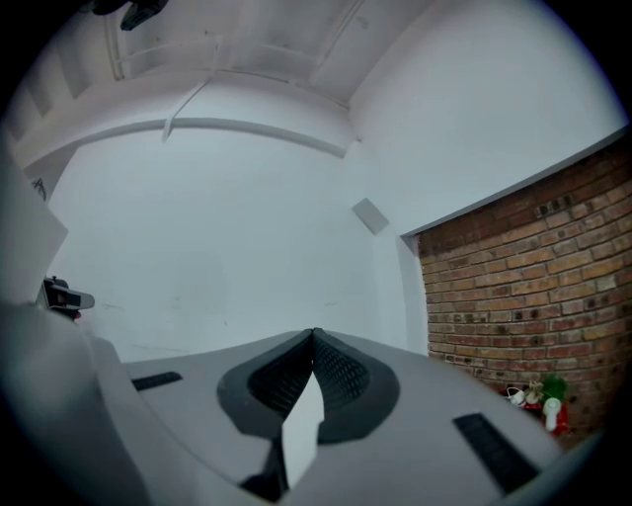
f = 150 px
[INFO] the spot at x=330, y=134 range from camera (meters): 0.935
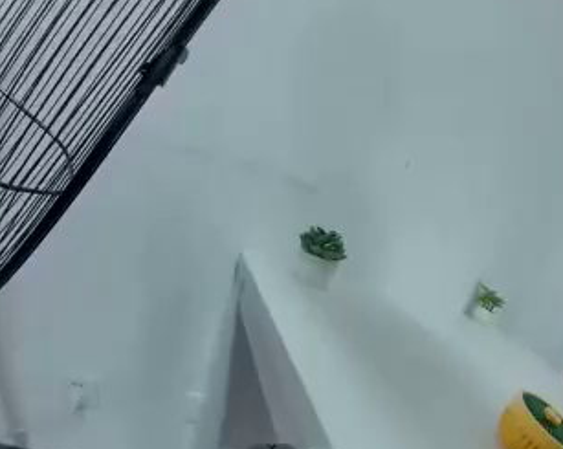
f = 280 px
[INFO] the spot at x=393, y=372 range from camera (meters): 0.224
